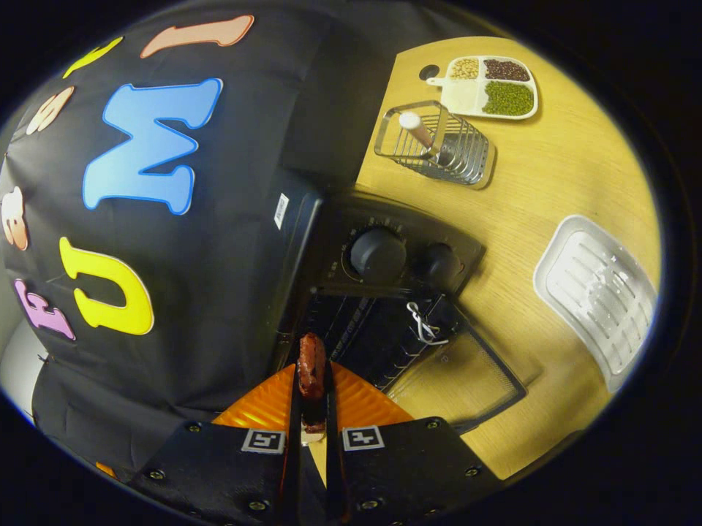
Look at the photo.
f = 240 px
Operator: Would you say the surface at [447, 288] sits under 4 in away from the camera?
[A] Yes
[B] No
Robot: B
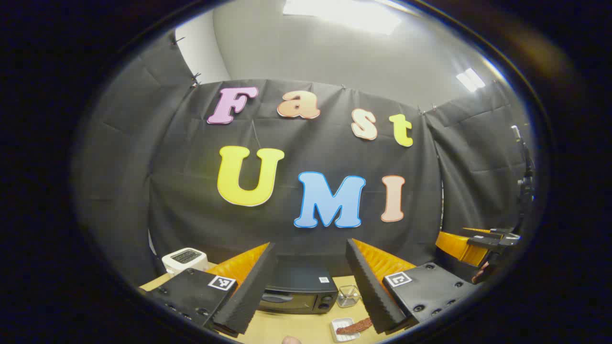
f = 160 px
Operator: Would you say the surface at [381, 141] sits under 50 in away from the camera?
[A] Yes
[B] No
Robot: A
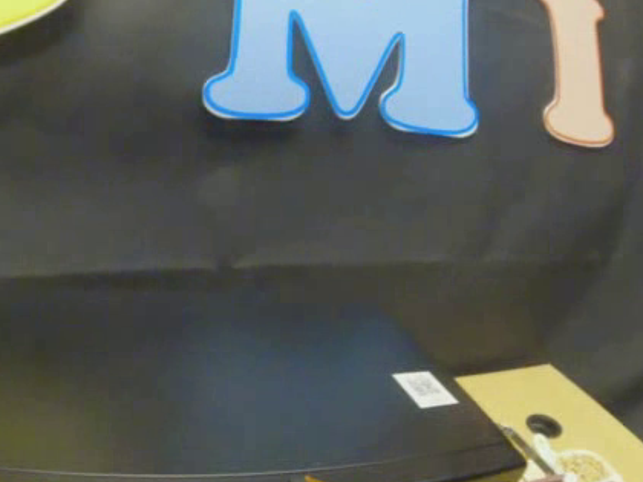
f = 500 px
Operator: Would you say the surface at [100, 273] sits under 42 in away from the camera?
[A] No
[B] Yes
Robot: B
